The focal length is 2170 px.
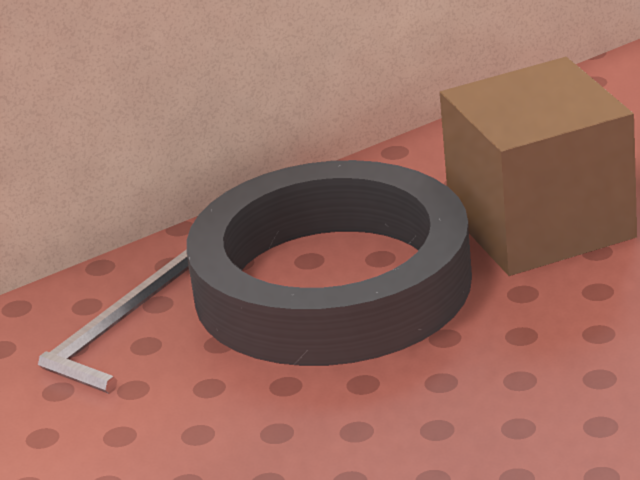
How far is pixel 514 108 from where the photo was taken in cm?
79.3

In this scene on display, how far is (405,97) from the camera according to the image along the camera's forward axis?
0.889 metres

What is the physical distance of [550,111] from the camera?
2.588 ft

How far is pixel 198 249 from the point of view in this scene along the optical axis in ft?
2.582

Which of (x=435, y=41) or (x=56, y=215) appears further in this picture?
(x=435, y=41)

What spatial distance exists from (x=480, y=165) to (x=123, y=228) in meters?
0.144

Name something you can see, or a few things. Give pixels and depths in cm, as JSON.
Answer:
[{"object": "block", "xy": [541, 164], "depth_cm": 77.7}]

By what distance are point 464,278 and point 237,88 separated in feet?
0.415

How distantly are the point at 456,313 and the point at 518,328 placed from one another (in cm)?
2.4

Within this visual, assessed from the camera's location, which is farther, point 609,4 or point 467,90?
point 609,4

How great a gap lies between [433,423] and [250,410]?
0.064m

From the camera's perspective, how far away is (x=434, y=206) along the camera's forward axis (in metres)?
0.797

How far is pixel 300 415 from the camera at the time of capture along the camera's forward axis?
73.5 cm

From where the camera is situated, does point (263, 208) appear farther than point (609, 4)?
No

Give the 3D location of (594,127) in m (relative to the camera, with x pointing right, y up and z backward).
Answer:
(0.099, 0.040, -0.778)

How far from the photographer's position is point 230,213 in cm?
80.7

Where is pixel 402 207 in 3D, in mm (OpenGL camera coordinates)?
(31, 12, -814)

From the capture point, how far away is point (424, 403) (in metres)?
0.734
